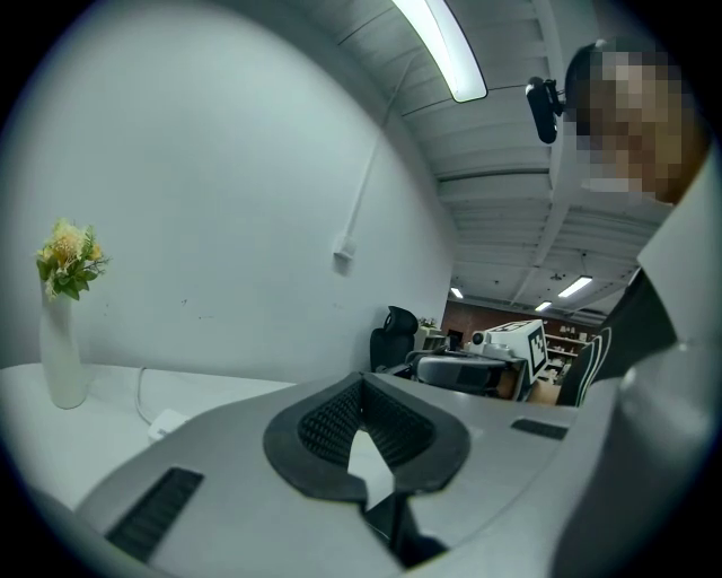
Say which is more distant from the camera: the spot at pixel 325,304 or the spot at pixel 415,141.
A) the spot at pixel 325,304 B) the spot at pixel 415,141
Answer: B) the spot at pixel 415,141
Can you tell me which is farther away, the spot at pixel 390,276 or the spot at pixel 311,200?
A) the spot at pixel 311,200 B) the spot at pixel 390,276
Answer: B) the spot at pixel 390,276
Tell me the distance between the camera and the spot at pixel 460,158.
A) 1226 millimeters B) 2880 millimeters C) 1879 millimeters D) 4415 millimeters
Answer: A) 1226 millimeters
